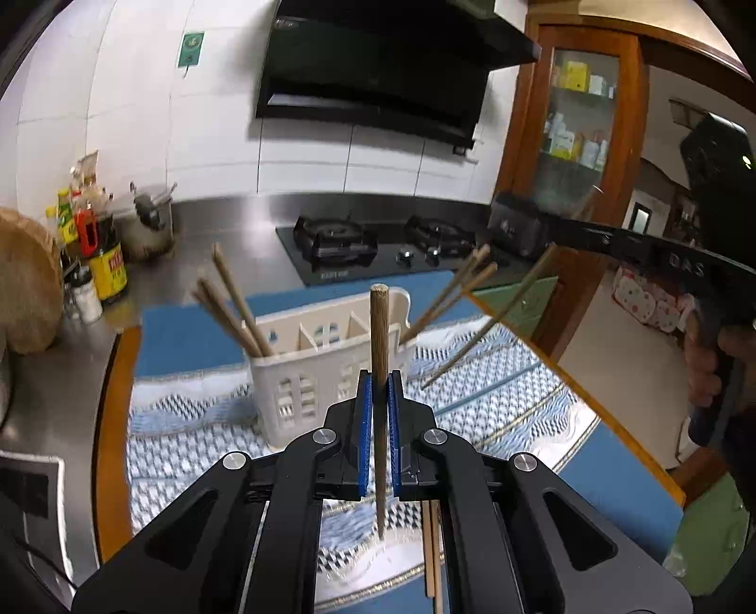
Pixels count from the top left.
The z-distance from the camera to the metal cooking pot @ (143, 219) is 514 mm.
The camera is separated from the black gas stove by 795 mm.
